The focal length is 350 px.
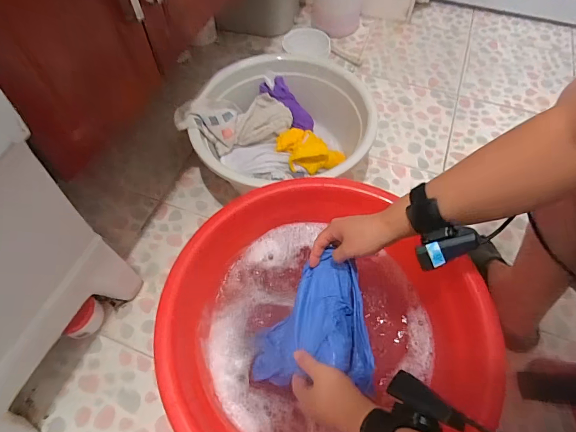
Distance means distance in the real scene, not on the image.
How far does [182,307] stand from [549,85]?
1097mm

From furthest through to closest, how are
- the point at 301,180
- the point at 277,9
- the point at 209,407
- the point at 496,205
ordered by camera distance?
the point at 277,9 → the point at 301,180 → the point at 209,407 → the point at 496,205

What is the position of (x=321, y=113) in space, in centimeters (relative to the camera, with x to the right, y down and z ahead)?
(7.8, -24.3, 82.9)

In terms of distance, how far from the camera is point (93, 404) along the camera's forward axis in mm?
592

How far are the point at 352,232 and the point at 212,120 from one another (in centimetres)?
44.0

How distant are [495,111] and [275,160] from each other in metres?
0.60

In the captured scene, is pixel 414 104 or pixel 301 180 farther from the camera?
pixel 414 104

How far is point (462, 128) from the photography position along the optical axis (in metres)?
0.89

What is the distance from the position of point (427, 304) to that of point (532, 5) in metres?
1.04

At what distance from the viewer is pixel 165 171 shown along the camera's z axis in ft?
2.78

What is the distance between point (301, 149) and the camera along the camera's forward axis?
2.504 ft

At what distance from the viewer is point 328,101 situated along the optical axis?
0.82 meters

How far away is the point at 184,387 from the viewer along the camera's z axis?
48.9cm

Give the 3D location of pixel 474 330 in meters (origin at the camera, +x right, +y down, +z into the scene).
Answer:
(0.273, 0.167, 0.519)

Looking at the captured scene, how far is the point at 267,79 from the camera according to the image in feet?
2.66

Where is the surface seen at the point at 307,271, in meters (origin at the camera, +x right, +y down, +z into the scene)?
(0.029, 0.084, 0.537)

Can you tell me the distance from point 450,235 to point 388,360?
0.851ft

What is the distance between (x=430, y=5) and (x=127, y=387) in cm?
130.8

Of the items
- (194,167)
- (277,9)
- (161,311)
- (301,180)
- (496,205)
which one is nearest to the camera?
(496,205)

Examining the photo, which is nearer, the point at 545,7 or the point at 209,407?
the point at 209,407

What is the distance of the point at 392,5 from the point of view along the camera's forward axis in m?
1.05

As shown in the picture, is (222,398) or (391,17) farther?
(391,17)

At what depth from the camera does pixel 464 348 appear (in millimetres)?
514
